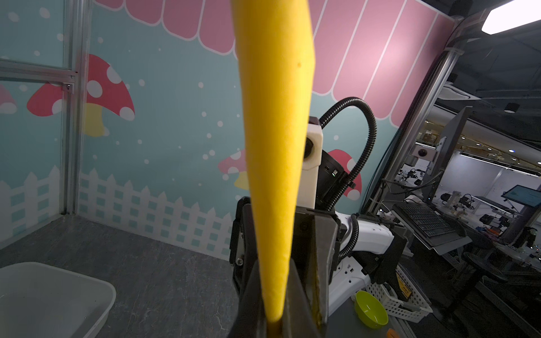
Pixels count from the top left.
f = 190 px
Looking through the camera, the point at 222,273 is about 648 millimeters away.
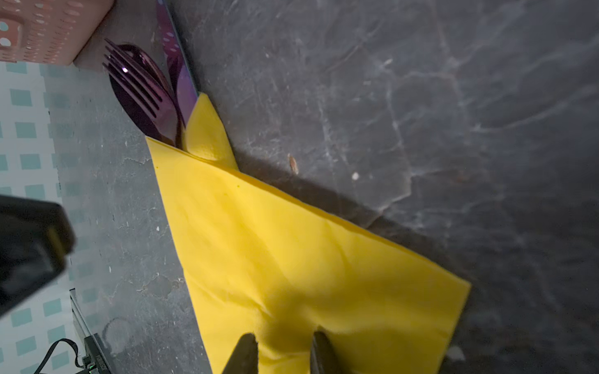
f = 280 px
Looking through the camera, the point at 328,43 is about 82 millimeters away.
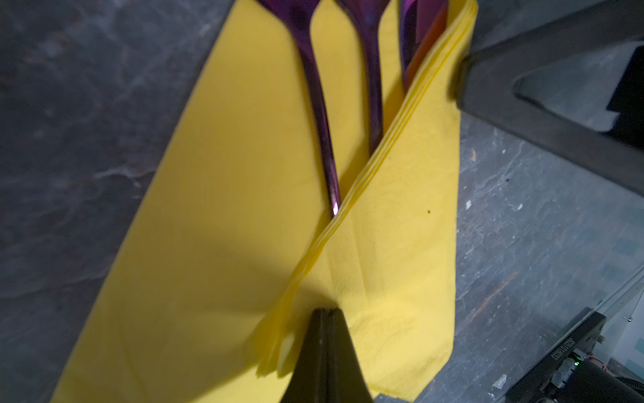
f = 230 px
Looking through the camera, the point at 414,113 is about 81 millimeters away.
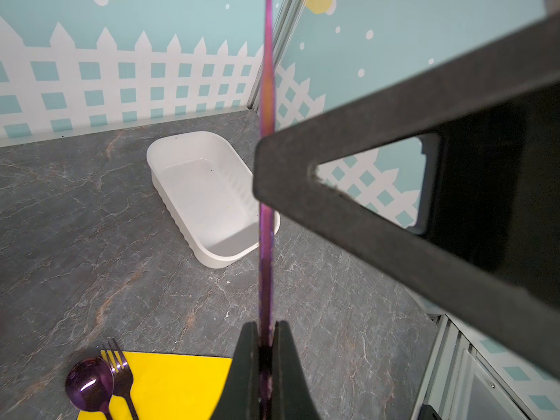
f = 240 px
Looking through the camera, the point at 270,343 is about 80 millimeters away.
